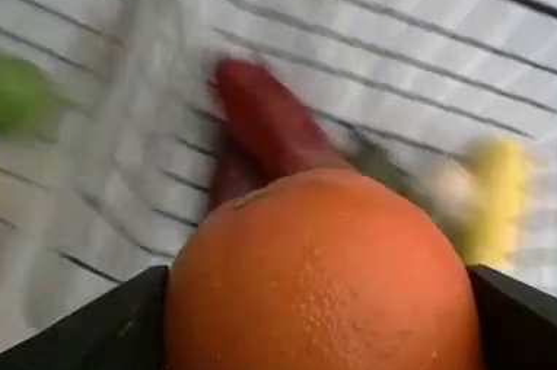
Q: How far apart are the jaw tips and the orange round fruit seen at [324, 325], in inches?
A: 1.3 inches away.
